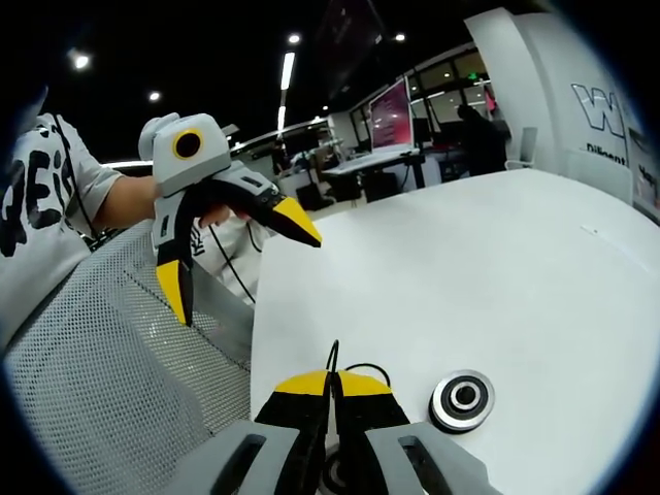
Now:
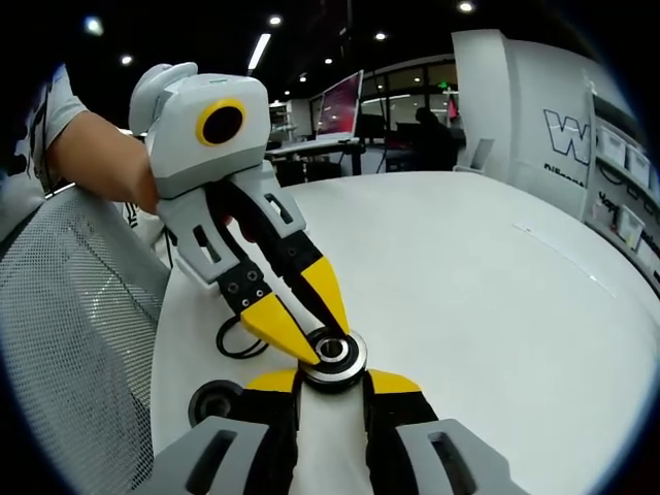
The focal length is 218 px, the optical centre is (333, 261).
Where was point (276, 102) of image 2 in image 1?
[317, 118]
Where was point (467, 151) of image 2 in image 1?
[513, 143]
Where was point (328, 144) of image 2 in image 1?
[391, 159]
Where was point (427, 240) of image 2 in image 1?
[514, 258]
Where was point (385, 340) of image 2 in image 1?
[498, 373]
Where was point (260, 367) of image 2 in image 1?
hidden
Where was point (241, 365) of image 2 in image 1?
hidden
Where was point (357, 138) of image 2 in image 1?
[417, 149]
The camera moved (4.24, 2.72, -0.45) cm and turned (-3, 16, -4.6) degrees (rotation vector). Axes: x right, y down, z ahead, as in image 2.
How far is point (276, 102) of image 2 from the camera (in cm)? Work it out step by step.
In image 1: (317, 118)
Lens distortion: too large to triangulate
Estimated depth ≈ 355.2 cm
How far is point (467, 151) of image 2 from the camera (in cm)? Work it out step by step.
In image 1: (513, 143)
Lens distortion: too large to triangulate
Estimated depth ≈ 159.8 cm
